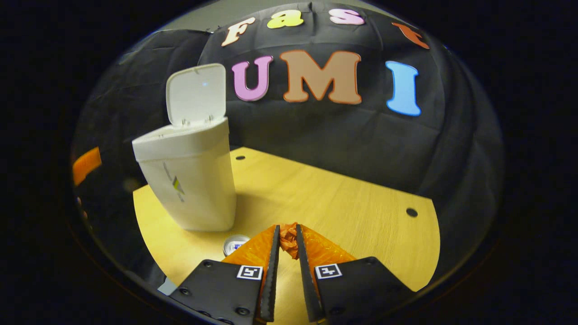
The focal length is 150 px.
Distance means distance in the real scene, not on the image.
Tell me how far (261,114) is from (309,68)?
1.270ft

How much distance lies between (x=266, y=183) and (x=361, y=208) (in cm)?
34.6

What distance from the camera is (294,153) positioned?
784 millimetres

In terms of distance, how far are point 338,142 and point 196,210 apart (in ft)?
2.03

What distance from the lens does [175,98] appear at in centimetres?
30.8

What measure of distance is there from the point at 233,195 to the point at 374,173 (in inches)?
23.29

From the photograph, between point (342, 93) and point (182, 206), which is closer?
point (182, 206)

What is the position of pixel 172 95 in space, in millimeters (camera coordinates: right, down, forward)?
(-355, -290, 299)

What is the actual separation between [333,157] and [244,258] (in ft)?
2.19

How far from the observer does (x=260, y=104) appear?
729 mm

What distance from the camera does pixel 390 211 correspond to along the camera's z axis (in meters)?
0.38

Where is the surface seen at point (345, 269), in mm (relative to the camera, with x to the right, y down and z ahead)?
(34, 59, 62)

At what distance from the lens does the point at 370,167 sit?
598 mm

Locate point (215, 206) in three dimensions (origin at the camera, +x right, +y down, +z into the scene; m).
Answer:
(-0.147, 0.073, 0.285)

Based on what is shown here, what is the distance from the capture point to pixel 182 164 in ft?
0.68

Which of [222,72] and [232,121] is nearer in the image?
[222,72]

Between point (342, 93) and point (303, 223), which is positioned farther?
point (342, 93)

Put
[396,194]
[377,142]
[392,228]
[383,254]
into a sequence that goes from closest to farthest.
[383,254] < [392,228] < [396,194] < [377,142]

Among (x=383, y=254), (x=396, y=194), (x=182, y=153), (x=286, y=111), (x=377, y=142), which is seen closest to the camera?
(x=182, y=153)

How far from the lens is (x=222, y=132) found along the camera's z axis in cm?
28.2

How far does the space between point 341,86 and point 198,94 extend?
1.811ft

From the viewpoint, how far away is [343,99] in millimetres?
528

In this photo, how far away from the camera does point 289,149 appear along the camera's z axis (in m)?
0.79
